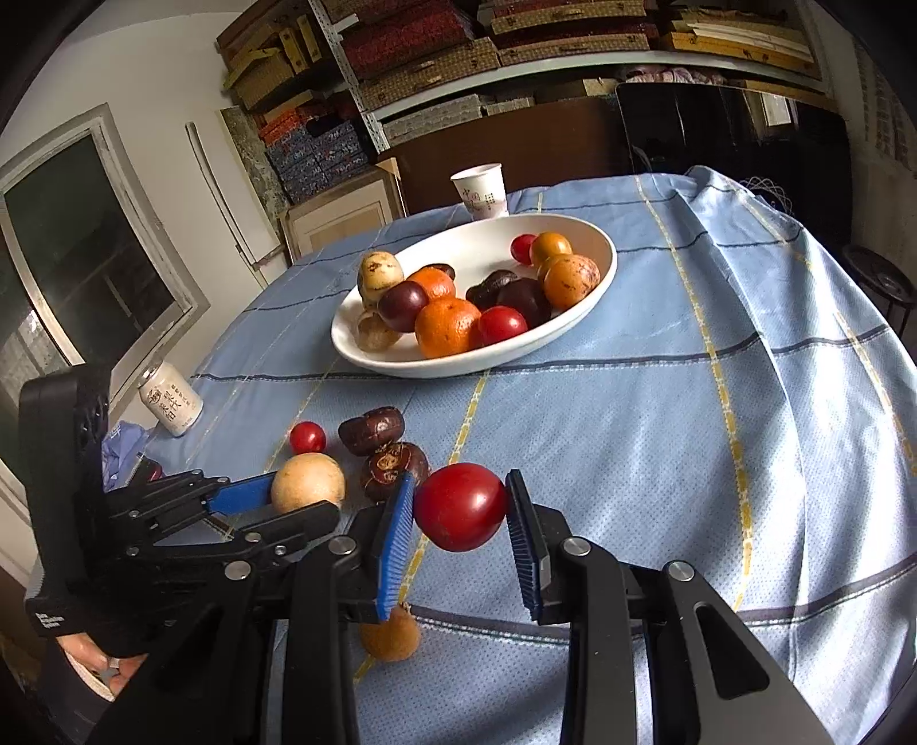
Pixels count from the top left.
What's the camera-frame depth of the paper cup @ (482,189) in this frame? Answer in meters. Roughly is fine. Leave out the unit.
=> 0.42
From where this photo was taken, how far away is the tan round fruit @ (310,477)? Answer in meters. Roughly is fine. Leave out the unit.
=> 0.17
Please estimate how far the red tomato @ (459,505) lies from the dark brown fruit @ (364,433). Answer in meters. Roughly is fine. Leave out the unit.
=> 0.11
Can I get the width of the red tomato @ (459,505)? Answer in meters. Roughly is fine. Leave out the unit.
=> 0.03
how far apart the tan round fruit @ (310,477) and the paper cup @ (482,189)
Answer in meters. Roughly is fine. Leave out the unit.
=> 0.42
